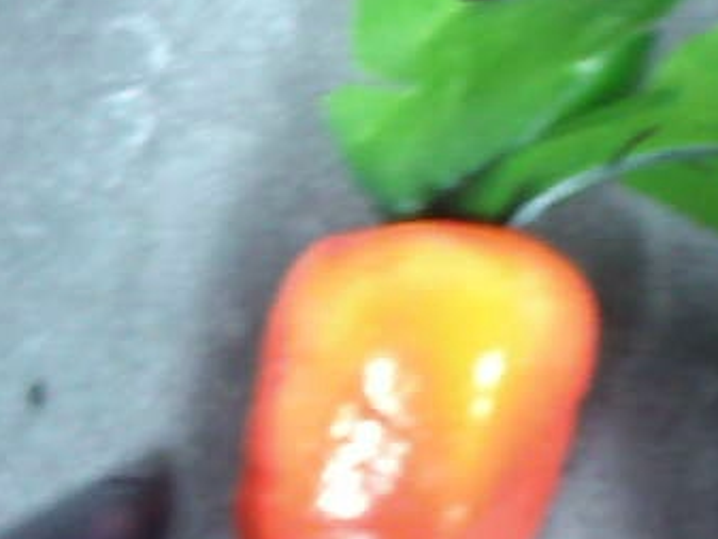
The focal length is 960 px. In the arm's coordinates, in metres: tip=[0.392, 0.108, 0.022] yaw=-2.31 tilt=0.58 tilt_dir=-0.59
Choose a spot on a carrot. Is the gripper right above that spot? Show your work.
Carrot: pixel (403, 505)
Going straight down, the gripper lands at: (482, 472)
Gap right in the image ≈ -0.007 m
Gap up in the image ≈ -0.005 m
Image right, in the arm's axes = (cos(yaw), sin(yaw)) = (cos(-2.31), sin(-2.31)) = (-0.674, -0.739)
Image up, in the arm's axes = (-sin(yaw), cos(yaw)) = (0.739, -0.674)
Move = gap right × image right + gap up × image up = -0.007 × (-0.674, -0.739) + (-0.005) × (0.739, -0.674) = (0.001, 0.009) m
New position = tip + move = (0.392, 0.108) + (0.001, 0.009) = (0.393, 0.117) m
Distance to move = √(0.001² + 0.009²) = 0.009 m
Lined up (within 0.02 m)? 0.009 < 0.02, so yes
